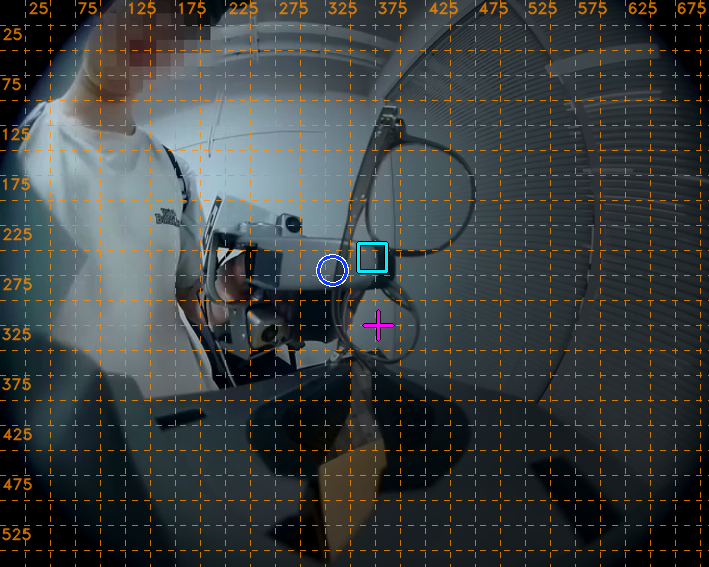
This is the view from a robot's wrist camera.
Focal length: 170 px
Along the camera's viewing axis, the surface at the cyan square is 3in out.
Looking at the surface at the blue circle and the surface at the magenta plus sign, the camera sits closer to the surface at the blue circle.
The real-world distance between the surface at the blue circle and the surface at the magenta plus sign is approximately 52in.
